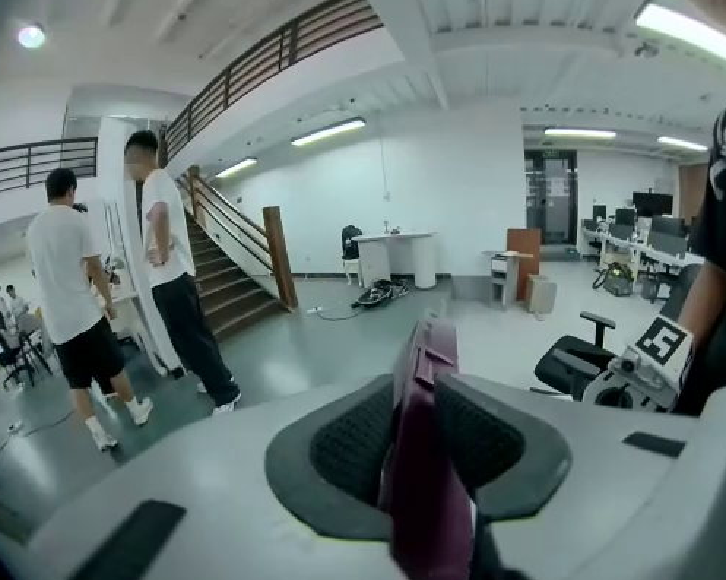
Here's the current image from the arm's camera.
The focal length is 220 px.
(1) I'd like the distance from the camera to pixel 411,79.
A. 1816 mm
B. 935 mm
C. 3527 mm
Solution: A
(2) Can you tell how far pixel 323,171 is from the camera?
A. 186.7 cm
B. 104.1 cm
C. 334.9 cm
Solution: C
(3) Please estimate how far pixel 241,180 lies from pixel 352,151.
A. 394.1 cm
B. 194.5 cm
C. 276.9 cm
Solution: C
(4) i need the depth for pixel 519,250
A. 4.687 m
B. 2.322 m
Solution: B
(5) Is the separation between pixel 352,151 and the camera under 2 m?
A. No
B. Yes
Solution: A
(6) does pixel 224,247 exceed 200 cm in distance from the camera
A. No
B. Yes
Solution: B
